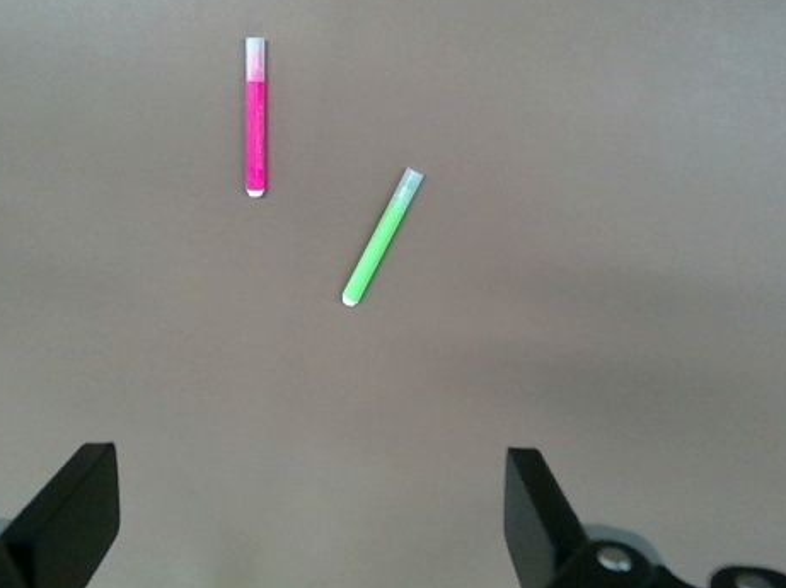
how far is the magenta pen at (253, 46) off the gripper centerline, left or right? Roughly is fine. Reply in plain English. Roughly 75 mm left.
Determine whether the green pen at (404, 191) is positioned to the right of the gripper in the frame. yes
If the hand keeps moving straight where it points, how far until the fingertips are level with the green pen at (404, 191)? Roughly is fine. Reply in plain English. Around 406 mm forward.
